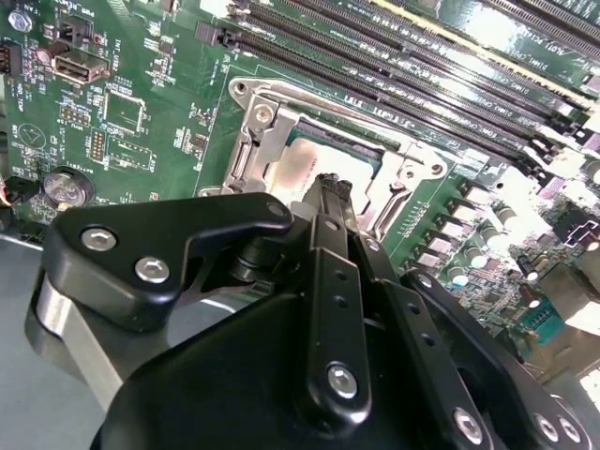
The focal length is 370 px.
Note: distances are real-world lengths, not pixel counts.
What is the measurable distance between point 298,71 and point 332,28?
0.020 m

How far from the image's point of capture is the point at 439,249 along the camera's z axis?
186 millimetres

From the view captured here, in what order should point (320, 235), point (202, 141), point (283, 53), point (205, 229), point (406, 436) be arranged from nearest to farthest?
point (406, 436) → point (205, 229) → point (320, 235) → point (283, 53) → point (202, 141)

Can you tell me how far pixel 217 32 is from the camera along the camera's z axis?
126 millimetres

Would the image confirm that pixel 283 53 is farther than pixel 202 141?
No

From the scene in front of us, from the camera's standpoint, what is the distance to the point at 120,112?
16.2 centimetres

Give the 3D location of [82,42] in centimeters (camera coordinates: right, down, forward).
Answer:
(-8.5, -7.1, 14.5)

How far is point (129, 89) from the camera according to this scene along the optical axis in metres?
0.157

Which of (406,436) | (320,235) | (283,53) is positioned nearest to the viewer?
(406,436)

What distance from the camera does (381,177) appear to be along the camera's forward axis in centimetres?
16.6

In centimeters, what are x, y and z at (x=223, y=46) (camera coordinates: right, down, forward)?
(-2.7, -6.3, 13.2)

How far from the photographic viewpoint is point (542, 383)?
0.685ft

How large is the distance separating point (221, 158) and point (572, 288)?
0.604 feet

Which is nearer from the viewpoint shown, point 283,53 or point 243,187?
point 283,53

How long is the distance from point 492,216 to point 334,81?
0.103 metres

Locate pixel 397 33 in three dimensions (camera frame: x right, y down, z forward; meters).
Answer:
(0.037, -0.070, 0.136)

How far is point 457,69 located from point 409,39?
23 millimetres

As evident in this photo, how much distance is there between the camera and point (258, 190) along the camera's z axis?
16.9cm

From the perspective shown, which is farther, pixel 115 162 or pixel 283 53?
pixel 115 162

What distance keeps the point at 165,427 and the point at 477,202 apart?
0.161 meters

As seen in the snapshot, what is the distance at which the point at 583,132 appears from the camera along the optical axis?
0.142 m

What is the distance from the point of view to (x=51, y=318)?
0.248 feet

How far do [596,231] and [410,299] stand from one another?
13.5 centimetres
